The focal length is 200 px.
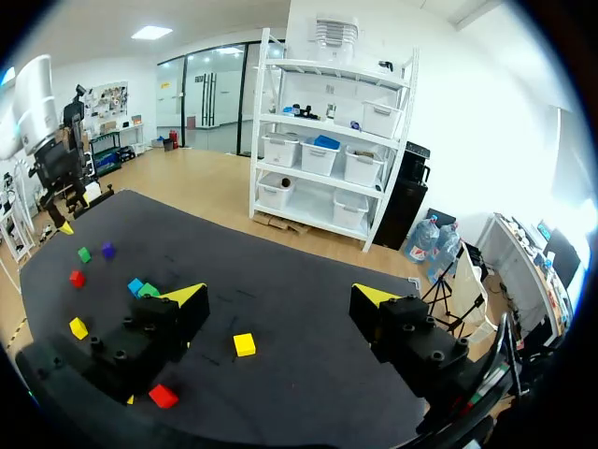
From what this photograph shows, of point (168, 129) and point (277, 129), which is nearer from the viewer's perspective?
point (277, 129)

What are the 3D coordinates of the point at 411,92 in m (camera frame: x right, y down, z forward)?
(0.858, -0.854, 0.935)

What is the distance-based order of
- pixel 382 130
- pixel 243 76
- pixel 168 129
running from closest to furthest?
pixel 382 130, pixel 243 76, pixel 168 129

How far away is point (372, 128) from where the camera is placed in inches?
46.41

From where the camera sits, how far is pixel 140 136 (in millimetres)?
3303

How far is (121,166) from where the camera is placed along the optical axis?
9.472 ft

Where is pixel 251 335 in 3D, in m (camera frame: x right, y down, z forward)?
(-0.061, 0.211, 0.306)

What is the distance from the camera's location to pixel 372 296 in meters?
0.089

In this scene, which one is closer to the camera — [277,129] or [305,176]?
[305,176]

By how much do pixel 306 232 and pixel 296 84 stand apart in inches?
56.74

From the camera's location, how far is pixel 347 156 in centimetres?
138.4

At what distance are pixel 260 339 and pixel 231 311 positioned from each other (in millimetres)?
80

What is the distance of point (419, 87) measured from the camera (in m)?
1.283

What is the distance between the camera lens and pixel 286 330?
12.71 inches

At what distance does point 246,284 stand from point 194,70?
4.322 m

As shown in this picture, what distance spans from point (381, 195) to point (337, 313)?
1.266m

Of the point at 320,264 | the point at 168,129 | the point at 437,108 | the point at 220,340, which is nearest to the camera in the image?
the point at 220,340

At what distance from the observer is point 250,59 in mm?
2544

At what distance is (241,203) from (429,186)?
6.847ft

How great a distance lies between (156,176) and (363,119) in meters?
2.899

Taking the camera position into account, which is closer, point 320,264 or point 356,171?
point 320,264

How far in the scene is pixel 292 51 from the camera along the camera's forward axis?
1.390 meters

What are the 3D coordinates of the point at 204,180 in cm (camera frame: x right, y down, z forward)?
(-113.3, -52.1, 255.4)
